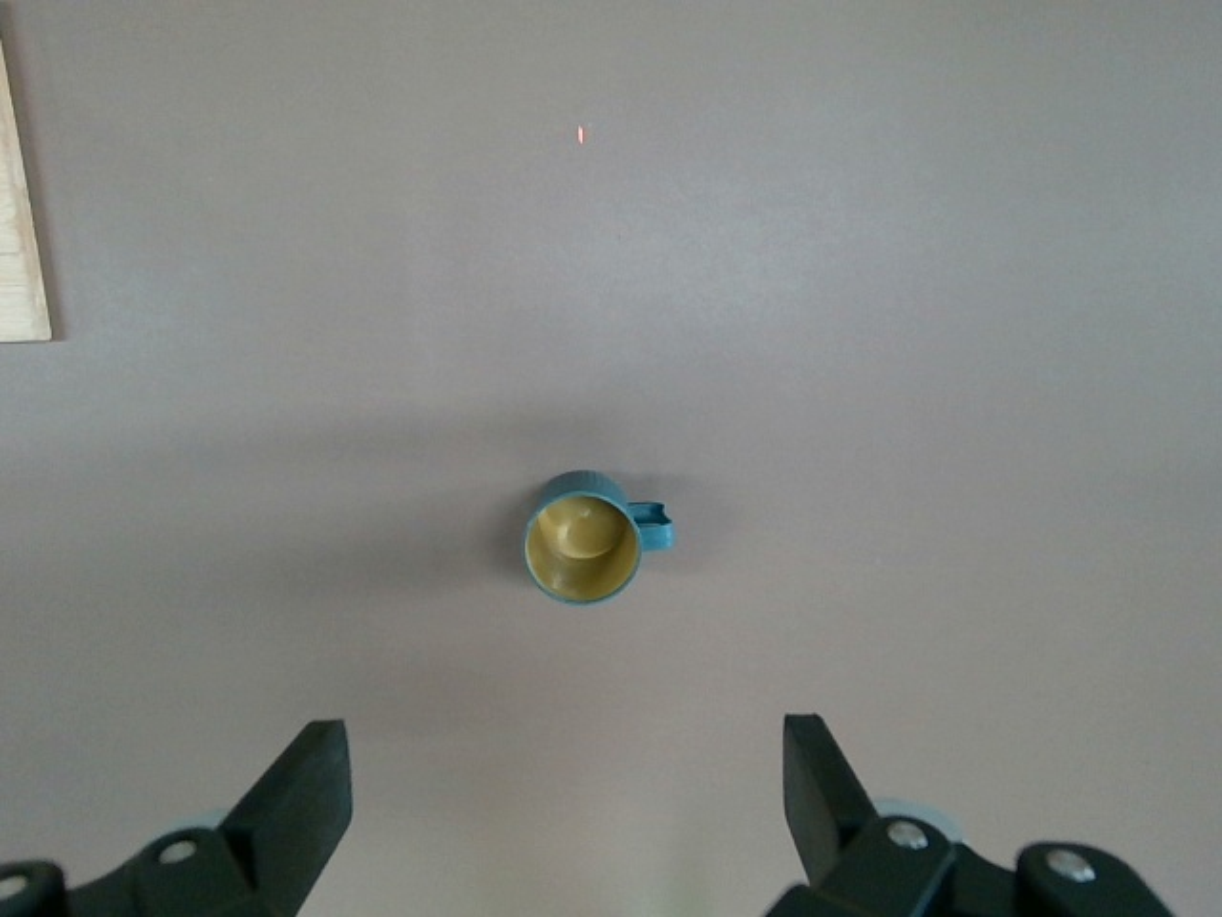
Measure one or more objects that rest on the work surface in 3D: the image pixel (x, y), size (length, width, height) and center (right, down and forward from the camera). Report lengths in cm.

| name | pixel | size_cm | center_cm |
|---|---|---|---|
| blue mug | [585, 541] | [9.6, 8.8, 9.7] | [-1.9, 5.8, 55.7] |

